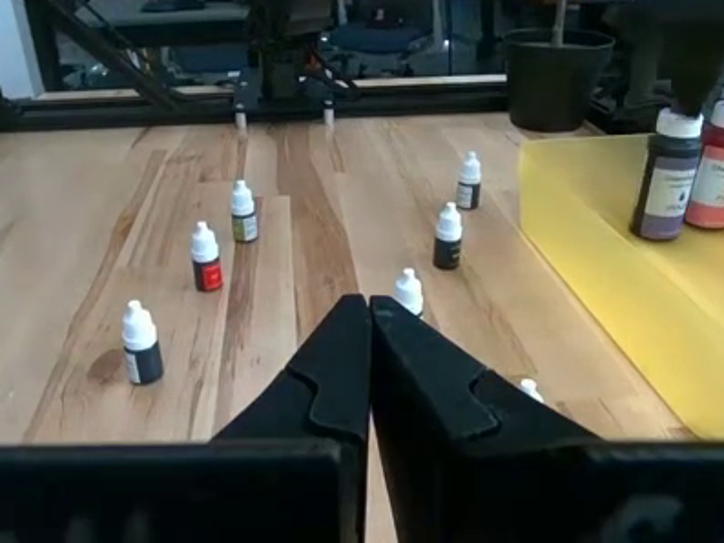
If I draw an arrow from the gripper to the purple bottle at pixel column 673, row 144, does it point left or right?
Right.
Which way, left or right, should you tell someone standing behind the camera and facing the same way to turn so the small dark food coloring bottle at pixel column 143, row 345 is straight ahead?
Left.
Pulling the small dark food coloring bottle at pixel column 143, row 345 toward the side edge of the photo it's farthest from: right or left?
Right.
